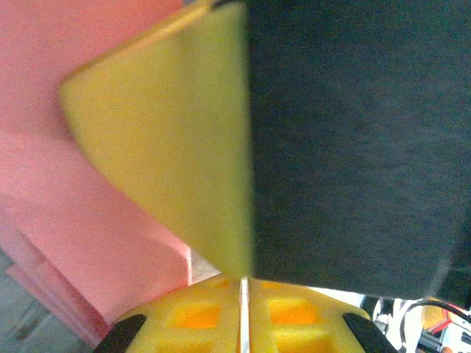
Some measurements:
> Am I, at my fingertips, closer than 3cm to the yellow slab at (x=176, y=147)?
no
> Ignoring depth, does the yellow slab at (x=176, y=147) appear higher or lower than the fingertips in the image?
higher
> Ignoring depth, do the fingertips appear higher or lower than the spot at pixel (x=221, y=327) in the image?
higher
